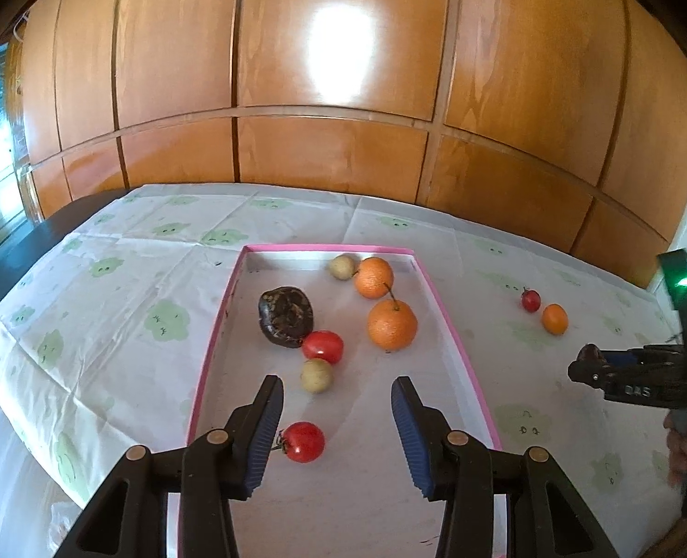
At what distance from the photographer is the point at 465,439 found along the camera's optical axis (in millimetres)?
69

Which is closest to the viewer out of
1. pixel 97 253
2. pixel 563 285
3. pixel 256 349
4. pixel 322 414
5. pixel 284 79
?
pixel 322 414

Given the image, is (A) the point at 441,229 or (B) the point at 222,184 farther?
(B) the point at 222,184

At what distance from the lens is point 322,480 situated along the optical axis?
0.140 m

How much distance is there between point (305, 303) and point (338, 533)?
169 mm

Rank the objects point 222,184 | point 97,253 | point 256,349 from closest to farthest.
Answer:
point 256,349 < point 97,253 < point 222,184

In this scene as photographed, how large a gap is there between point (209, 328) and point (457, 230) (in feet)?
1.305

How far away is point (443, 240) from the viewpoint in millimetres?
408

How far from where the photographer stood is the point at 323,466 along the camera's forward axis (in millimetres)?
148

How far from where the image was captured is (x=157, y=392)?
0.564ft

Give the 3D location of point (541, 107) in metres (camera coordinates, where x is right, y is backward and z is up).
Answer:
(0.356, -0.350, 0.323)

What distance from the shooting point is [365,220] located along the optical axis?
0.424m

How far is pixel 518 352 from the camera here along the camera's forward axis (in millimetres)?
248

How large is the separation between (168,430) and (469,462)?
0.189 metres

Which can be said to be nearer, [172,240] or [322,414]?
[322,414]

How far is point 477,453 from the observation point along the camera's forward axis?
0.205 ft

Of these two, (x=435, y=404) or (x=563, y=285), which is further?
(x=563, y=285)

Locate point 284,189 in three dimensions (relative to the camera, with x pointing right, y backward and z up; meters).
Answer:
(-0.109, -0.504, 0.168)

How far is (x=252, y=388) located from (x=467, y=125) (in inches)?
20.08

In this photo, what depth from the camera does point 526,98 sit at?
35.1 cm

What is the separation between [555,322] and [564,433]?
5.50 inches

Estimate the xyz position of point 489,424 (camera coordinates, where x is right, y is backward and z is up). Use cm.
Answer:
(9.7, -15.1, -9.3)

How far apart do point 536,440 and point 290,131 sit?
1.899 ft
